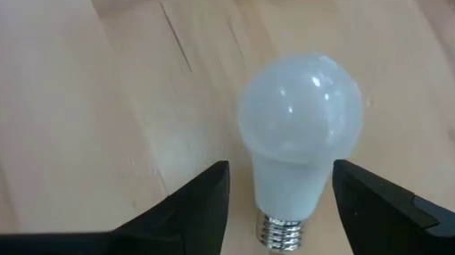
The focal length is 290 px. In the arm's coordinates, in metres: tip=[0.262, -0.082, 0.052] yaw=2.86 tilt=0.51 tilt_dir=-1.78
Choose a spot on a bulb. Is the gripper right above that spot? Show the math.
Bulb: at (287, 128)
Going straight down, the gripper lands at: (288, 171)
Gap right in the image ~ 0.000 m
Gap up in the image ~ 0.021 m
Image right, in the arm's axes = (cos(yaw), sin(yaw)) = (cos(2.86), sin(2.86)) = (-0.961, 0.278)
Image up, in the arm's axes = (-sin(yaw), cos(yaw)) = (-0.278, -0.961)
Move = gap right * image right + gap up * image up = 0.000 * (-0.961, 0.278) + 0.021 * (-0.278, -0.961) = (-0.006, -0.020) m
Goal = tip + move = (0.262, -0.082) + (-0.006, -0.020) = (0.256, -0.102) m
Length of the move = sqrt((-0.006)**2 + (-0.020)**2) = 0.021 m
Lined up (within 0.02 m)? 0.021 >= 0.02, so no
